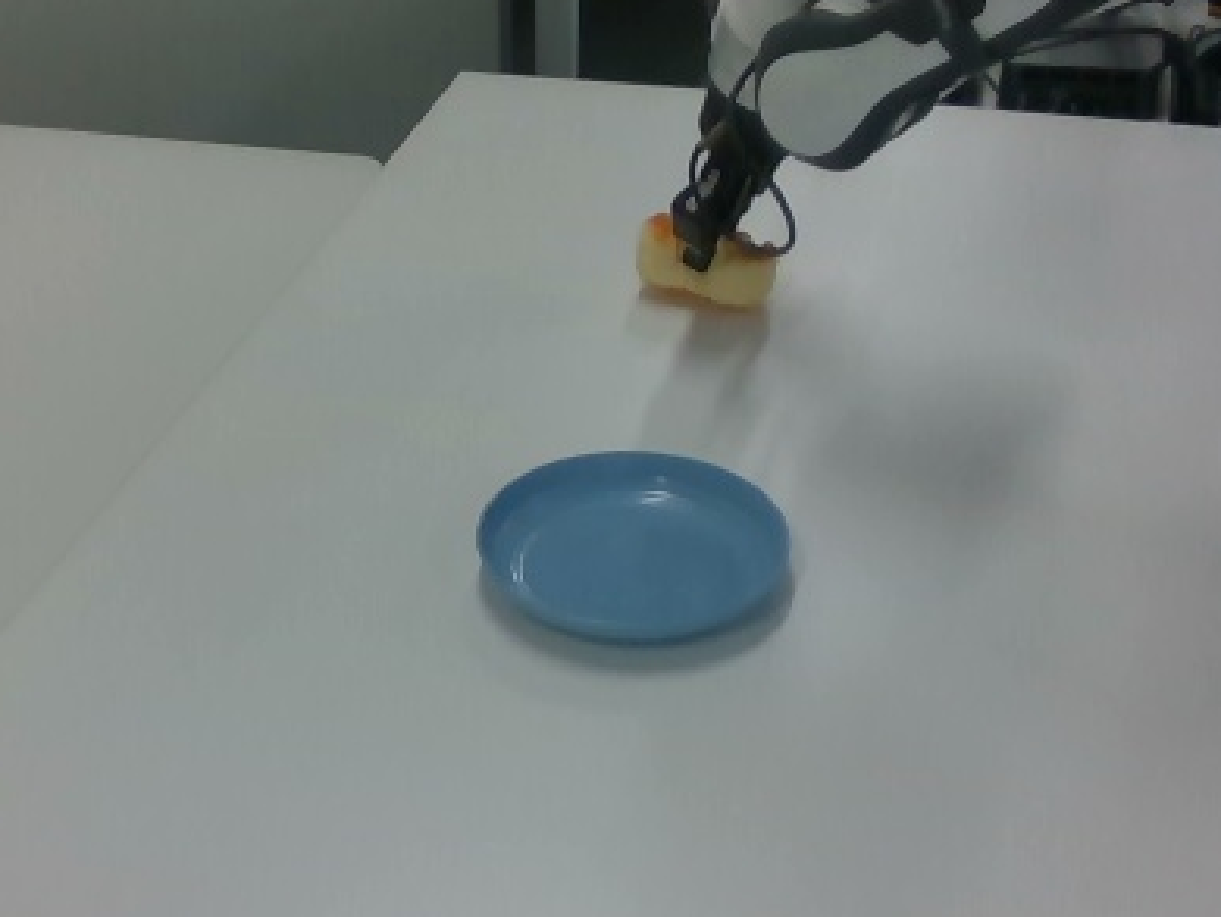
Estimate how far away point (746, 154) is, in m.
1.36
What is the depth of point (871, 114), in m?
1.15
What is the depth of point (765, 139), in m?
1.35
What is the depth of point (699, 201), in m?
1.39
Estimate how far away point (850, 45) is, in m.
1.14
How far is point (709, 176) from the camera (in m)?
1.39
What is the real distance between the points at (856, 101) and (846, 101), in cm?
0.6
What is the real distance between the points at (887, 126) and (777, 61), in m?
0.08
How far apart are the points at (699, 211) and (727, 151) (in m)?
0.05
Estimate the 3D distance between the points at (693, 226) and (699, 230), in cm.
0.6
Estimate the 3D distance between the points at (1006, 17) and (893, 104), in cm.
9.1
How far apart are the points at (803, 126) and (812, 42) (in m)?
0.05
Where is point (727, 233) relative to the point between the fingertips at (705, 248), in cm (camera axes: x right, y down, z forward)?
1.6, -1.2, -0.4
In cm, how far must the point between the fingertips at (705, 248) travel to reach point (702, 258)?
2.7
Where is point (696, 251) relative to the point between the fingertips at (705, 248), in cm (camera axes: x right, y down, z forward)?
-1.4, 0.8, -3.3
